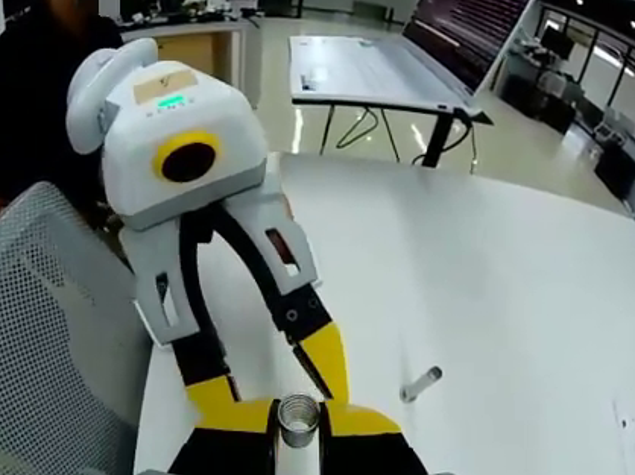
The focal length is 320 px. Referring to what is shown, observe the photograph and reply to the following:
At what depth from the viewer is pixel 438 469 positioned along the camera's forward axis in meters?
0.210

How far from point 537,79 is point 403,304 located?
16.927 feet

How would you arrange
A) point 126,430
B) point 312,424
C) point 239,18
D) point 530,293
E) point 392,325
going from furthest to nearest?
point 239,18
point 530,293
point 392,325
point 126,430
point 312,424

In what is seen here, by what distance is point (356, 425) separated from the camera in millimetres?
86

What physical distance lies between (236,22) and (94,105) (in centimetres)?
198.9

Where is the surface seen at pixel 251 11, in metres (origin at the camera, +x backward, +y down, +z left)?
(-1.769, -1.562, 0.411)

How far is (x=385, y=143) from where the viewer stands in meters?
2.301

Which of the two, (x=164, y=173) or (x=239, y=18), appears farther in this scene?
(x=239, y=18)

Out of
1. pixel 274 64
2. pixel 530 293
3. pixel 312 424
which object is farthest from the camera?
pixel 274 64

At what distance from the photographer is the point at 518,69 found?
11.700 ft

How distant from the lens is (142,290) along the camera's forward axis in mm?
138

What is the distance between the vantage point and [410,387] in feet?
0.811

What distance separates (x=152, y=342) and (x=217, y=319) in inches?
2.94

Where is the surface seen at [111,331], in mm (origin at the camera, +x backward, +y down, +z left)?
(-229, 80, 178)

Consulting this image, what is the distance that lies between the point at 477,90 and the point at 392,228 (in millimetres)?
227

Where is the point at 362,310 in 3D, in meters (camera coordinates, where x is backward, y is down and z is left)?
(-0.318, 0.073, -0.046)

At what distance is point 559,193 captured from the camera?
2328mm

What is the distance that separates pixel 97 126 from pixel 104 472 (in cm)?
26.5

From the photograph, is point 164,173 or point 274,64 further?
point 274,64

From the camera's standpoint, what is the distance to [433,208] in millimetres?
456

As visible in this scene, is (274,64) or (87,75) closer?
(87,75)

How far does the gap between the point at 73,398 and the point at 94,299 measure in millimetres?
86

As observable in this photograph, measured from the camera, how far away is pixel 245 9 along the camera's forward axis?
5.807ft
